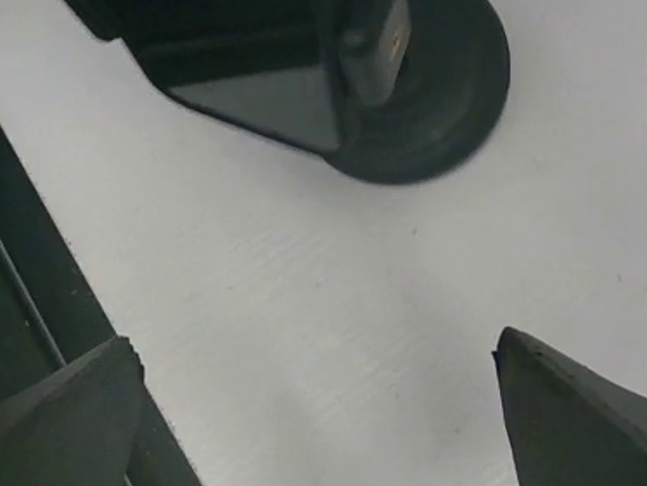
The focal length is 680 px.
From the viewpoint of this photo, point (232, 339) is 33.9 cm away.
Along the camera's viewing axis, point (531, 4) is 36.0 cm out.
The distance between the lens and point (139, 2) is 16.5 cm.
